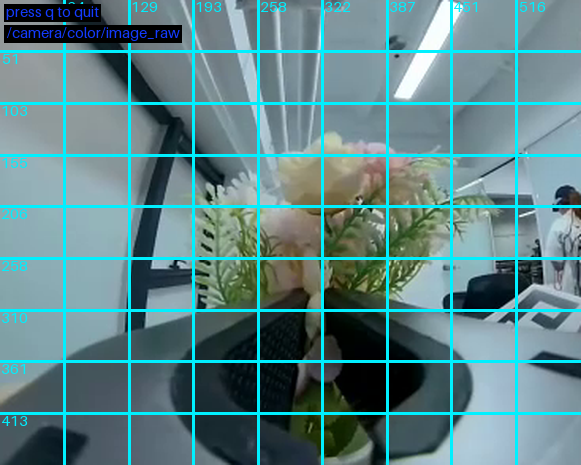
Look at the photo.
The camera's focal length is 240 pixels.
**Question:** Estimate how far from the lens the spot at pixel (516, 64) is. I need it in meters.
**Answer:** 1.732 m

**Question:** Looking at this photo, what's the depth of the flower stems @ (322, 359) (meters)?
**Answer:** 0.106 m

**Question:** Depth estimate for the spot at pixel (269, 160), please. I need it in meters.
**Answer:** 2.323 m

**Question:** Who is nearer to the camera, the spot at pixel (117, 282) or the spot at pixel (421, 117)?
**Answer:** the spot at pixel (117, 282)

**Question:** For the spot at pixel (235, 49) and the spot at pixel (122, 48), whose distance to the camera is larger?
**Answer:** the spot at pixel (235, 49)

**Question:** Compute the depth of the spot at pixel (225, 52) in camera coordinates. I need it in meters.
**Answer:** 0.968 m

